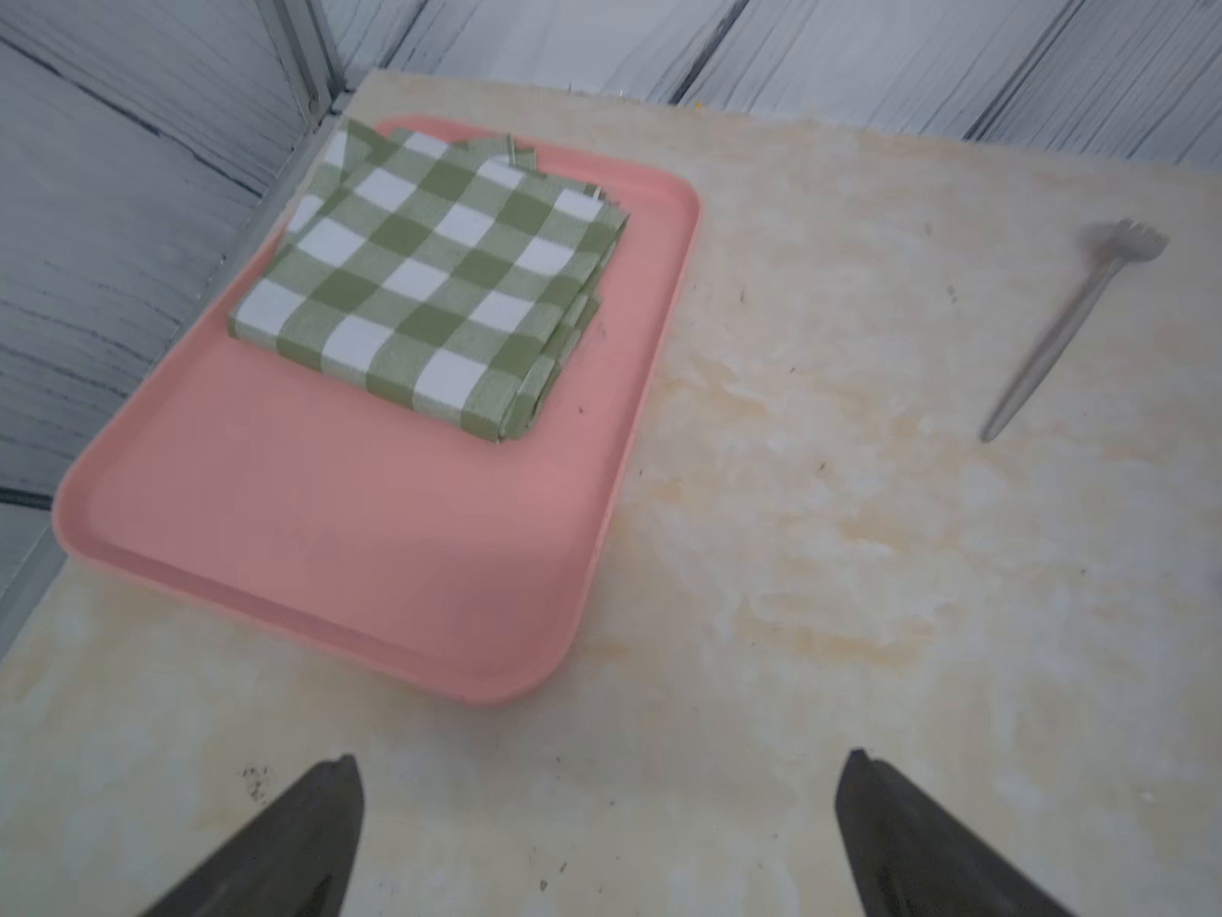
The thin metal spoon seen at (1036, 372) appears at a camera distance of 26.7 cm.
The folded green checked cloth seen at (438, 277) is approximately 16.8 cm in width.
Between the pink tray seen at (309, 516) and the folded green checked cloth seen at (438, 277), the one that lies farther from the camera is the folded green checked cloth.
